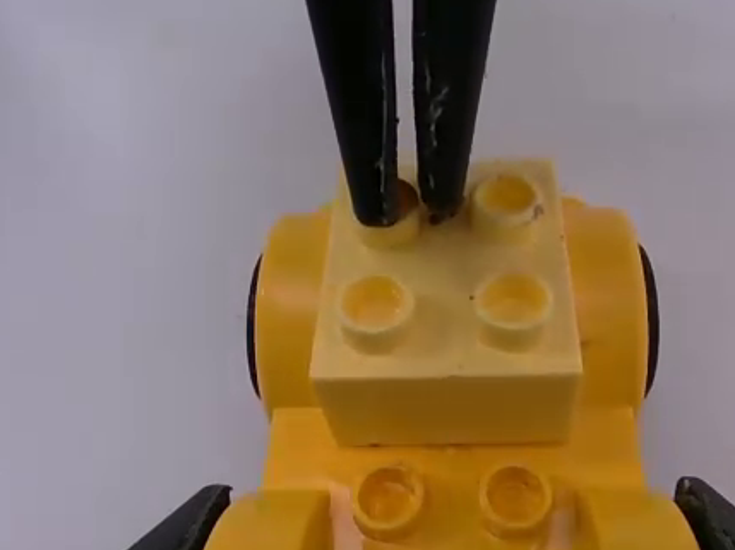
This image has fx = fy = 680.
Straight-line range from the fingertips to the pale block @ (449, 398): 0.9 in.
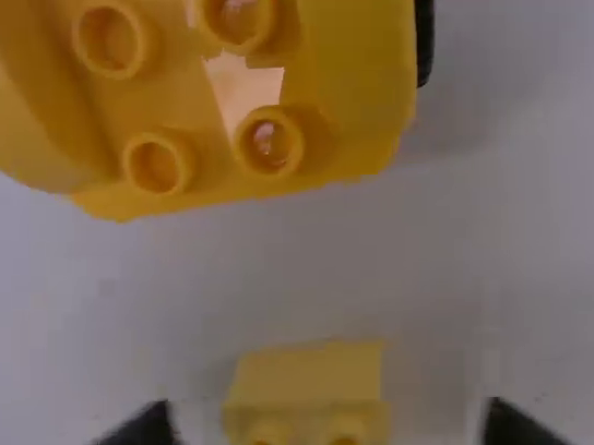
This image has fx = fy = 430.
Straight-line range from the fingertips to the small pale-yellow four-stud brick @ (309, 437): 0.6 in.
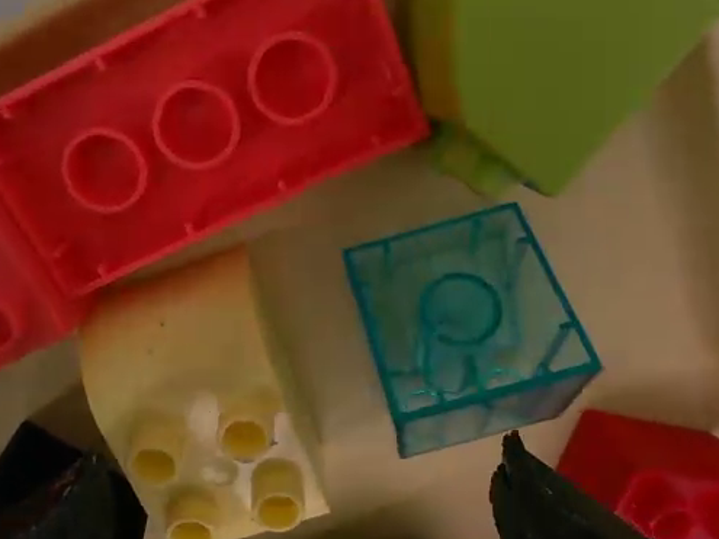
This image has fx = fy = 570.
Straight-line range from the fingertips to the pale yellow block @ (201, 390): 0.9 in.
